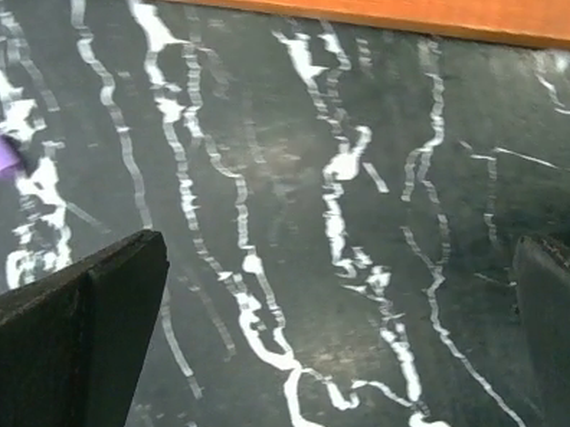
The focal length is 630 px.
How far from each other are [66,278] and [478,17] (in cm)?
11.3

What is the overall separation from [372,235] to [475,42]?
0.071m

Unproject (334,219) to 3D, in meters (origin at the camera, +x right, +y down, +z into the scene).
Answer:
(0.018, 0.002, 0.215)

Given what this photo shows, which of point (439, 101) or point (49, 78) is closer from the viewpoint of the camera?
point (439, 101)

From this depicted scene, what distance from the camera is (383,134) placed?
0.199 meters

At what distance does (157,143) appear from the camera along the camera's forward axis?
0.847ft

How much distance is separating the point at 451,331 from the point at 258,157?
0.300ft

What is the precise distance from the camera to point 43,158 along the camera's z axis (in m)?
0.302

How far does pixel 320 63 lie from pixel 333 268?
0.070 m

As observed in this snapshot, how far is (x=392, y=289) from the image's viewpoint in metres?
0.207

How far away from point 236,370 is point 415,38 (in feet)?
0.479

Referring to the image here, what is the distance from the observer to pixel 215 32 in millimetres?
232

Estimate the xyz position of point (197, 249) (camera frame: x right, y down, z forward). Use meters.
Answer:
(-0.033, 0.014, 0.255)

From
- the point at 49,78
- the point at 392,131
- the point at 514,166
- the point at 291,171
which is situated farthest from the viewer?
the point at 49,78

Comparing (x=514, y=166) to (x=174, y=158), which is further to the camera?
(x=174, y=158)

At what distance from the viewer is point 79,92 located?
0.280 meters

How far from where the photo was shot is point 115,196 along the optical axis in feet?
0.911

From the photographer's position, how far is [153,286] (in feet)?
0.489

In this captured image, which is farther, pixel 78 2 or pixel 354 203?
pixel 78 2

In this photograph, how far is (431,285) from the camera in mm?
199

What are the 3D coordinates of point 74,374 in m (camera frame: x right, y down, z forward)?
(-0.034, 0.027, 0.111)

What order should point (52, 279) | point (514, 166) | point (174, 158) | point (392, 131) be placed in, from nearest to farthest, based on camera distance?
point (52, 279), point (514, 166), point (392, 131), point (174, 158)
